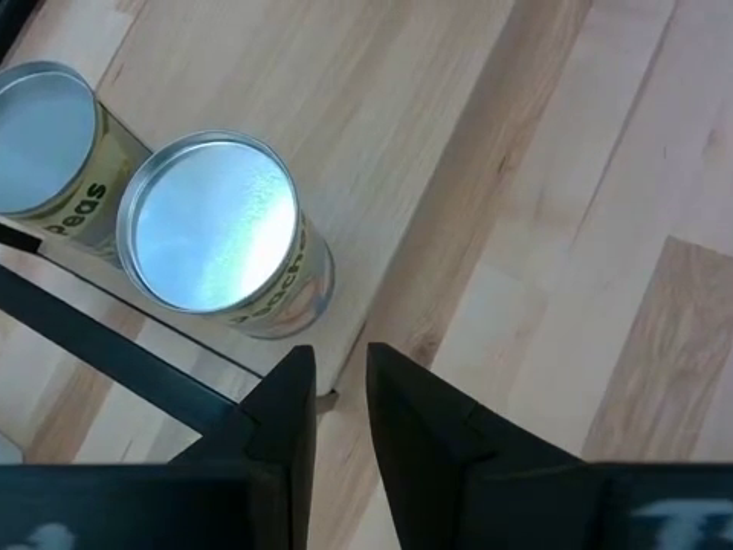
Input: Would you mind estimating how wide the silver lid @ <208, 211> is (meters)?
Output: 0.067
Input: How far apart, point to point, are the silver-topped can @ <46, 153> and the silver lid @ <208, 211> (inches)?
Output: 3.0
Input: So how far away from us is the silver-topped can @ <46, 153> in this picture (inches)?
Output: 7.8
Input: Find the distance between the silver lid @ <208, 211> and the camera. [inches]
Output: 7.0
